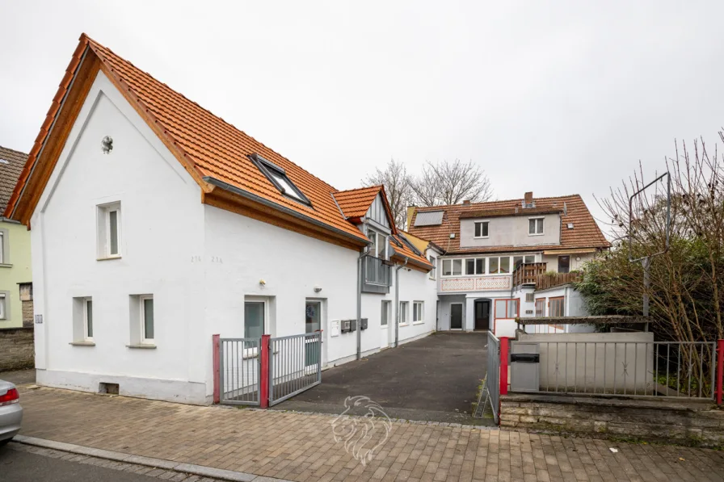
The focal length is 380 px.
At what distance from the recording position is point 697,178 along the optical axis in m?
6.23

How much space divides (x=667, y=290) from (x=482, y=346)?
1110 centimetres

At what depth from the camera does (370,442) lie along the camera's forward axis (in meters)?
5.27

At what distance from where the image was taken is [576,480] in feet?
13.7

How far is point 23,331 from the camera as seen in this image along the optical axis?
11.9 metres

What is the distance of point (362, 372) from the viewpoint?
10.5 meters

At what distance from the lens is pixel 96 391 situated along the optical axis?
27.1 ft

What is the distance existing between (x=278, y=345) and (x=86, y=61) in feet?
24.7

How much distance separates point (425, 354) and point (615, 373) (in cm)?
887

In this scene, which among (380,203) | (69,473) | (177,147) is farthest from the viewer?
(380,203)

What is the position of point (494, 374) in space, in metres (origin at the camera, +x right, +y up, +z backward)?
(2.21, -2.21, -6.28)

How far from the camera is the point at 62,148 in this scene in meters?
8.99

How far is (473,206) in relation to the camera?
2934 centimetres

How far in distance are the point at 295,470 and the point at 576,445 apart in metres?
3.73

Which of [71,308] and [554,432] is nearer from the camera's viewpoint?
[554,432]

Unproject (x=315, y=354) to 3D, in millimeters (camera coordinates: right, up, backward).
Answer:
(-1095, -2685, -8906)

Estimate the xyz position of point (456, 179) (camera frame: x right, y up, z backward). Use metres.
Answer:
(8.64, 5.59, -34.38)

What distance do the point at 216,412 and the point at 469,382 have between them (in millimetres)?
5715

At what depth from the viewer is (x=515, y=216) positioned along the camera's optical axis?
2597 cm

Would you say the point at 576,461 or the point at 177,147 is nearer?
the point at 576,461

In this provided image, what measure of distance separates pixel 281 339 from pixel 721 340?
22.9 feet

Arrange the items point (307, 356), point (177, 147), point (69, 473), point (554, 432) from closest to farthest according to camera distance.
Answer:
point (69, 473)
point (554, 432)
point (177, 147)
point (307, 356)
